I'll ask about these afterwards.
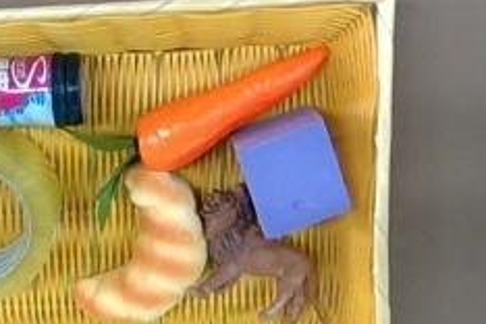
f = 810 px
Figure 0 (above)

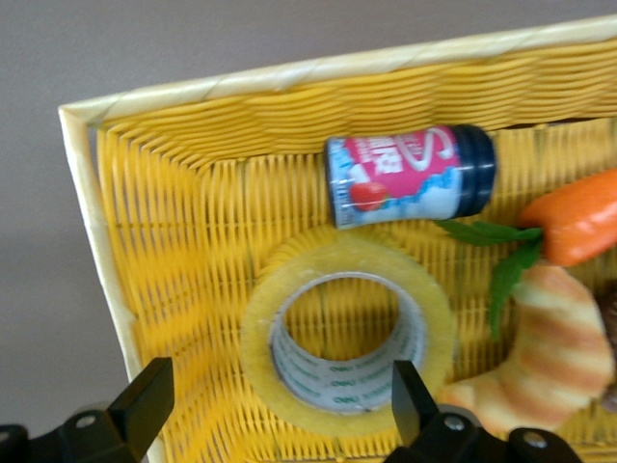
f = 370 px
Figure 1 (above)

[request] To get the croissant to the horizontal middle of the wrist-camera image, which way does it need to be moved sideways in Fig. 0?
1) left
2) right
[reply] 2) right
